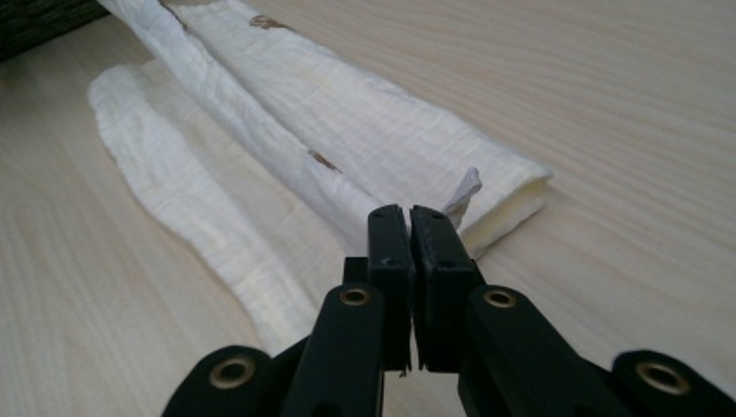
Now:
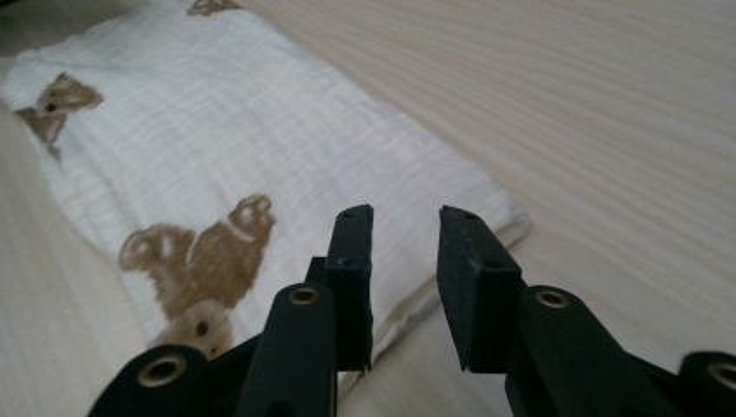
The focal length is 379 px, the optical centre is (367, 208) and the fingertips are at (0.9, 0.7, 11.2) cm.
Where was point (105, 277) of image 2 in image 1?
[182, 257]
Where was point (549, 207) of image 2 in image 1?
[560, 187]
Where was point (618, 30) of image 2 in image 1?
[617, 39]
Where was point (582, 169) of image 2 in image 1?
[588, 157]
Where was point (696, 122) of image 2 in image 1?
[689, 115]
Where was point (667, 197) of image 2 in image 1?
[665, 179]
